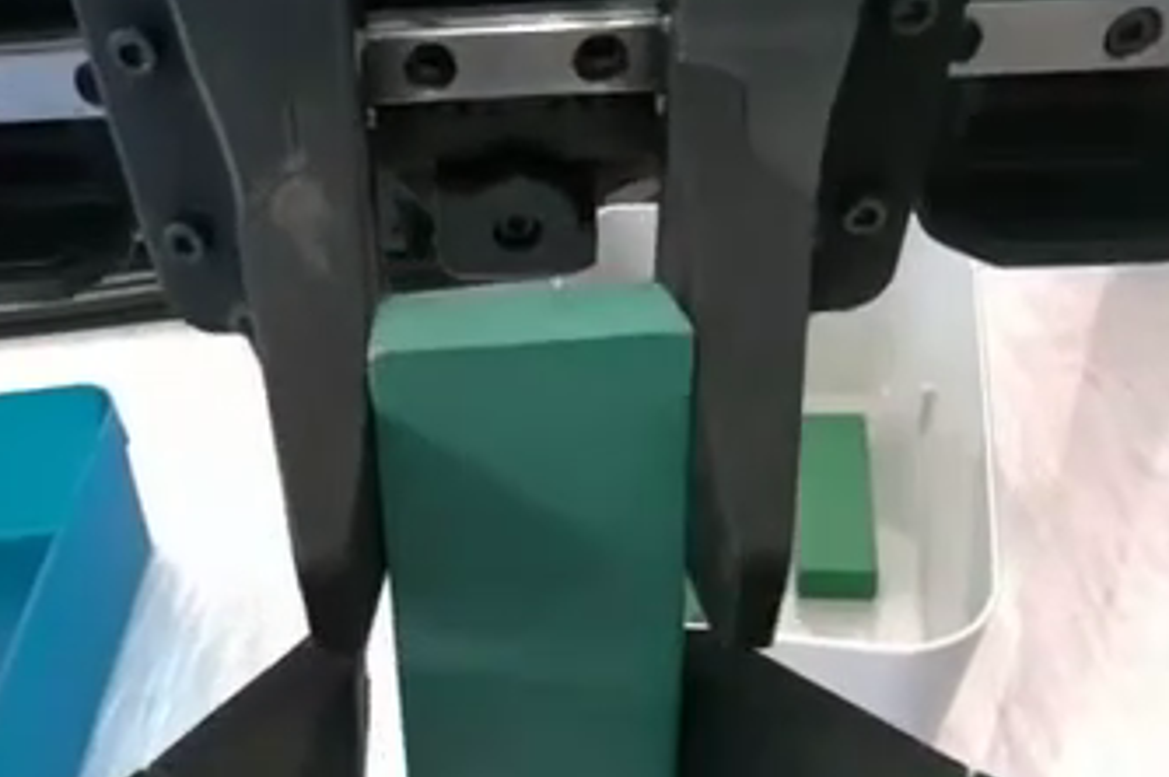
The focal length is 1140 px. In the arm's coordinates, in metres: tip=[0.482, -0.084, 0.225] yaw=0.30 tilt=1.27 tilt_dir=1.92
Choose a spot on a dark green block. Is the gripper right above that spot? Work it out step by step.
Dark green block: pixel (537, 642)
Where the gripper would land: (524, 673)
Gap right in the image ~ 0.001 m
Gap up in the image ~ -0.006 m, after correcting for the viewing angle (in raw pixels, the point is above the landing spot)
Image right, in the arm's axes = (cos(yaw), sin(yaw)) = (cos(0.30), sin(0.30)) = (0.955, 0.296)
Image up, in the arm's axes = (-sin(yaw), cos(yaw)) = (-0.296, 0.955)
Move = gap right * image right + gap up * image up = 0.001 * (0.955, 0.296) + (-0.006) * (-0.296, 0.955) = (0.003, -0.005) m
Goal = tip + move = (0.482, -0.084) + (0.003, -0.005) = (0.485, -0.089) m
Distance to move = sqrt(0.003**2 + (-0.005)**2) = 0.006 m
Lined up (within 0.02 m)? 0.006 < 0.02, so yes
